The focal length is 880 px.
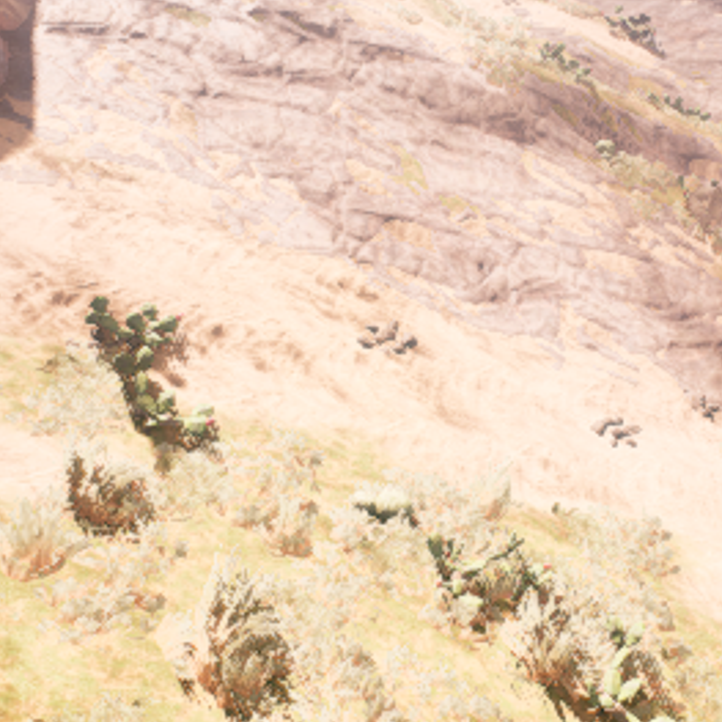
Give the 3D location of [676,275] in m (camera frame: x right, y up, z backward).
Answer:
(4.62, 1.25, -12.17)

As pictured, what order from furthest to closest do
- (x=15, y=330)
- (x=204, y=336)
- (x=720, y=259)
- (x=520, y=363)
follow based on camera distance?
(x=720, y=259) > (x=520, y=363) > (x=204, y=336) > (x=15, y=330)

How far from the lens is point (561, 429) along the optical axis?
364 inches

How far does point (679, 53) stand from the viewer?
61.6 ft

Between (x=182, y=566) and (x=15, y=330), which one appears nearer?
(x=182, y=566)

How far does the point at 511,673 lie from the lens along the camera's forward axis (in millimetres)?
5493

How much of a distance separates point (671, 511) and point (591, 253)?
459cm

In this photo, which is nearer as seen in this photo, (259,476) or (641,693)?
(641,693)

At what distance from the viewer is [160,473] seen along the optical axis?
6490mm

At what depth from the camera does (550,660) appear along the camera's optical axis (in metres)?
5.52

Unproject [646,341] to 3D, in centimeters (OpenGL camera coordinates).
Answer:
(378, 27, -1111)

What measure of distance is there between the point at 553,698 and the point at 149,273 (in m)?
5.64

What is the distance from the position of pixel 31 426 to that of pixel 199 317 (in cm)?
242

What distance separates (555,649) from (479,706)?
2.00 feet

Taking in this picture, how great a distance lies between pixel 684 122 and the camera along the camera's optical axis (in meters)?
15.7

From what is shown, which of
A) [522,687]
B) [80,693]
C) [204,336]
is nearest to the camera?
[80,693]

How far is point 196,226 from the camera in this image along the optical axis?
999cm

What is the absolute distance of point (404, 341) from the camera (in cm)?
961

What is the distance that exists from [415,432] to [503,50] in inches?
327

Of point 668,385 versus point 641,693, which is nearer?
point 641,693

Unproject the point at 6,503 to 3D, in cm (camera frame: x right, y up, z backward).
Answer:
(-207, -83, -579)

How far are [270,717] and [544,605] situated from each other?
8.06ft

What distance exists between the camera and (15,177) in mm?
9606
